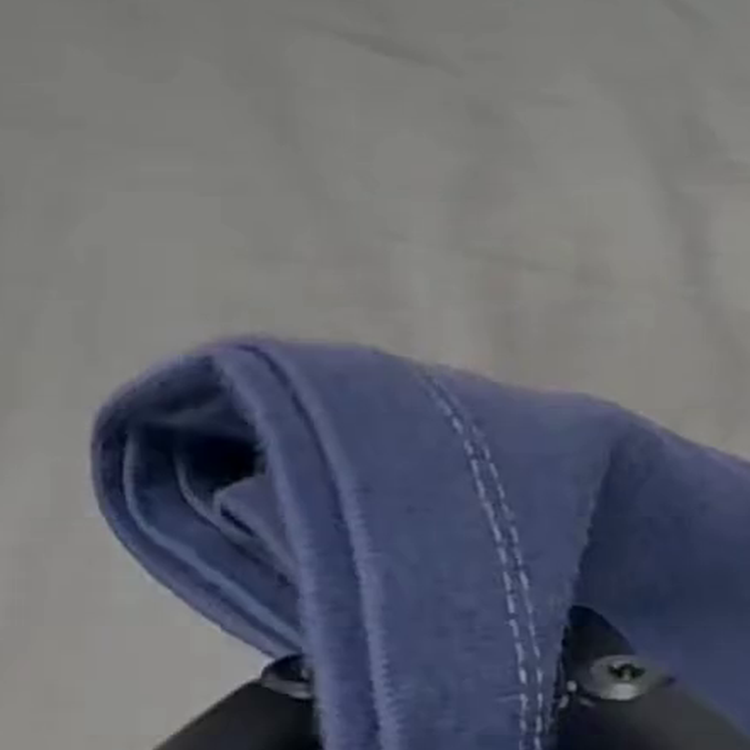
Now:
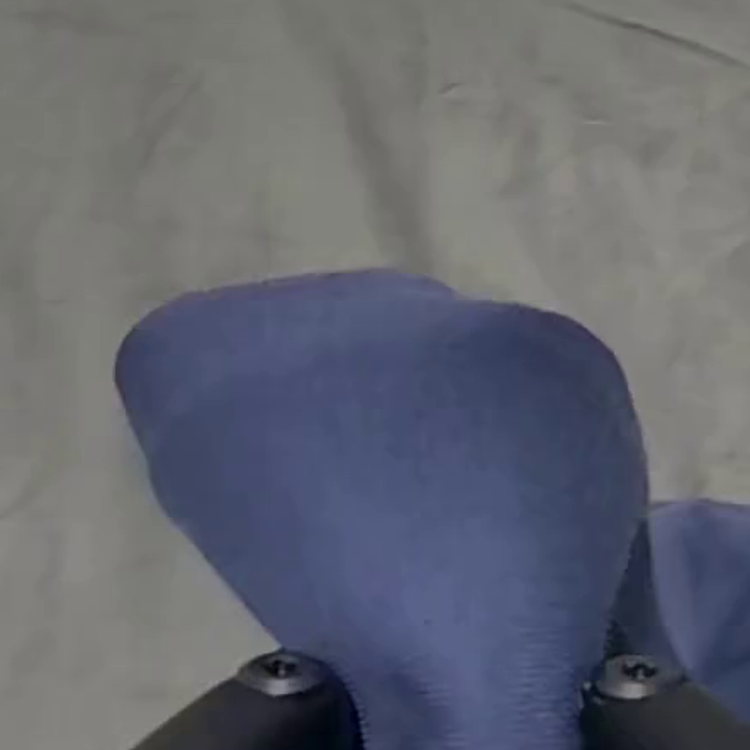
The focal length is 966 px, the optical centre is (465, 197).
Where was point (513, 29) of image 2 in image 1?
out of view
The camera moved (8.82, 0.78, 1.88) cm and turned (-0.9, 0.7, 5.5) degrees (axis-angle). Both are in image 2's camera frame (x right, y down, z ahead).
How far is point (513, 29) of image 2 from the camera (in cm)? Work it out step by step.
In image 1: out of view, so can't triangulate
Depth ≈ 35.4 cm
